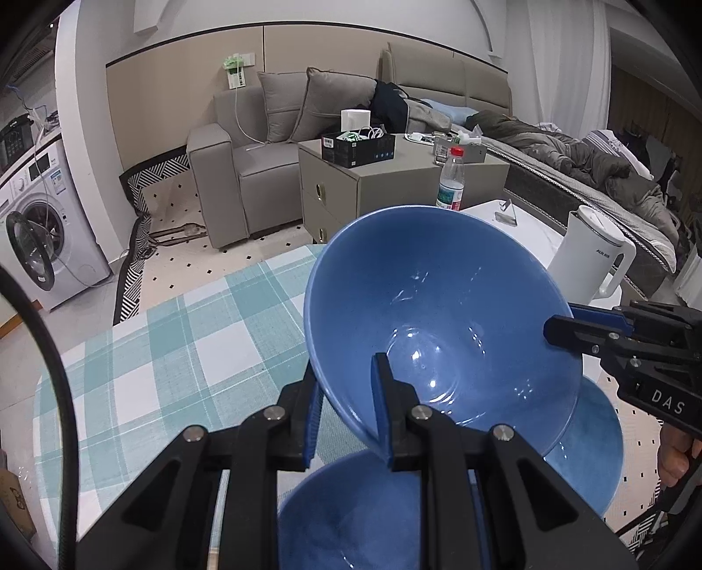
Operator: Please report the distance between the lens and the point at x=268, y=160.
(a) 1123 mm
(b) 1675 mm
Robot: (a) 1123 mm
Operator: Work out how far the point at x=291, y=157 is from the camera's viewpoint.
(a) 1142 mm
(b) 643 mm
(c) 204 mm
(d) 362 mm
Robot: (a) 1142 mm
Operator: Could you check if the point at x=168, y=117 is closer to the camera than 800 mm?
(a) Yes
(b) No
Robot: (b) No
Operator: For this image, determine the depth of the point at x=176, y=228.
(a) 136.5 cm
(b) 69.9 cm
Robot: (a) 136.5 cm
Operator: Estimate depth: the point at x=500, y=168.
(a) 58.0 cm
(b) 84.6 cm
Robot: (b) 84.6 cm
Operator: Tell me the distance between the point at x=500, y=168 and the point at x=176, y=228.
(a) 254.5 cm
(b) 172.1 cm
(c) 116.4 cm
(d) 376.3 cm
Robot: (b) 172.1 cm
